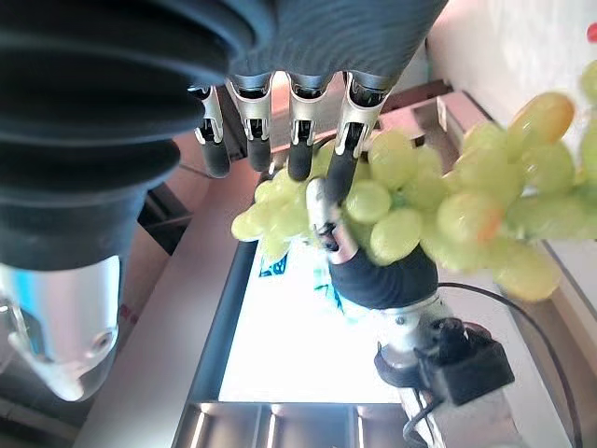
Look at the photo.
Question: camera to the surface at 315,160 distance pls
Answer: Roughly 20.1 cm from the viewpoint.

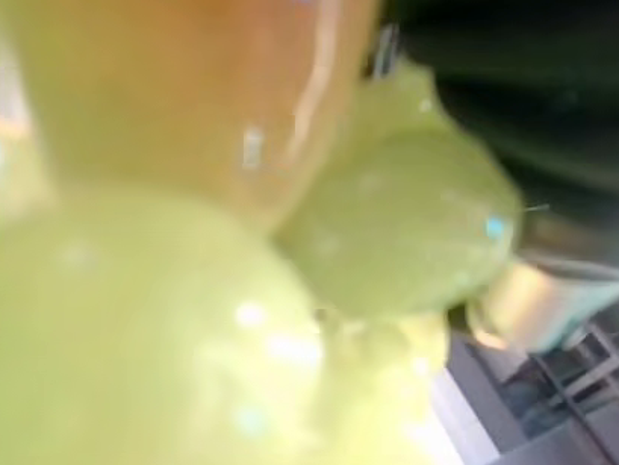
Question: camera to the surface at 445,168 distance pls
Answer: Roughly 7.1 cm from the viewpoint.

